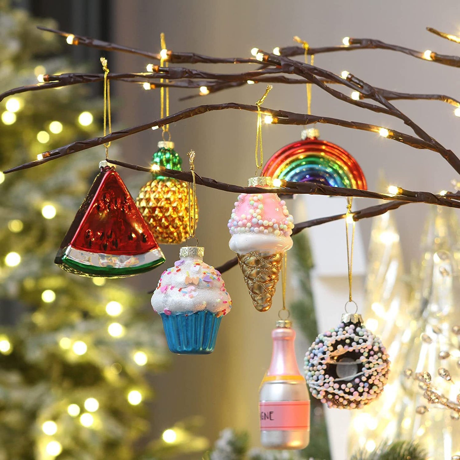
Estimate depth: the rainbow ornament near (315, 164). Approximately 36.2 inches.
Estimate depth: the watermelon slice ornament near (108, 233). Approximately 33.2 inches.
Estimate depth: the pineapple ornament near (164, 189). Approximately 37.6 inches.
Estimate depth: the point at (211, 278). Approximately 32.8 inches.
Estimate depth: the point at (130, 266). Approximately 33.3 inches.
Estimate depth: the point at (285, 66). Approximately 30.7 inches.
